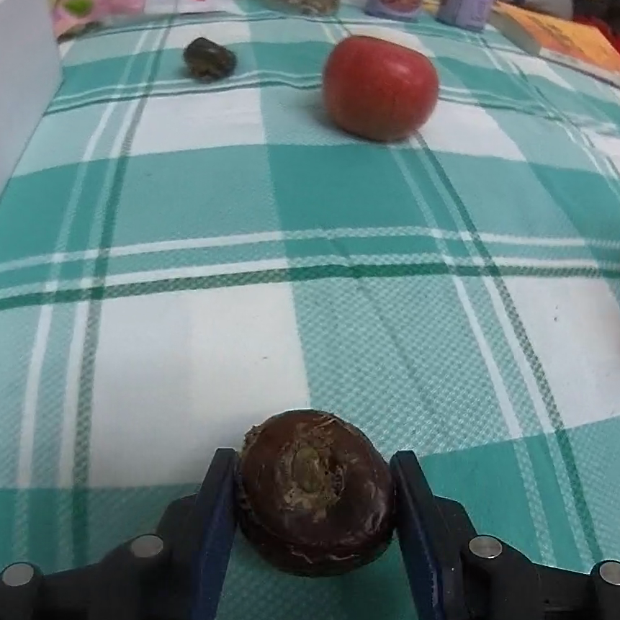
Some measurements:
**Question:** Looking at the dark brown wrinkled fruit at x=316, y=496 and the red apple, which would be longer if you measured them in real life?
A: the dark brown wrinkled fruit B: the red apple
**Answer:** B: the red apple

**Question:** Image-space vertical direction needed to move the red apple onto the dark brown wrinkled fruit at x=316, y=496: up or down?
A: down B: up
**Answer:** A: down

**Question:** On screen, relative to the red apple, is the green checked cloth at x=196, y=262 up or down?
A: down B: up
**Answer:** A: down

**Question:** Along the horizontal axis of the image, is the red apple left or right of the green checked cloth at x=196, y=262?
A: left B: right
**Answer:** B: right

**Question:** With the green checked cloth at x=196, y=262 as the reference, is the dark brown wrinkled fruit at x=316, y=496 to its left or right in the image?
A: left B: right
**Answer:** B: right

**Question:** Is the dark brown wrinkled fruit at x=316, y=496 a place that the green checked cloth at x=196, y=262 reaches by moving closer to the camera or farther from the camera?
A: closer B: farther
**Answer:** A: closer

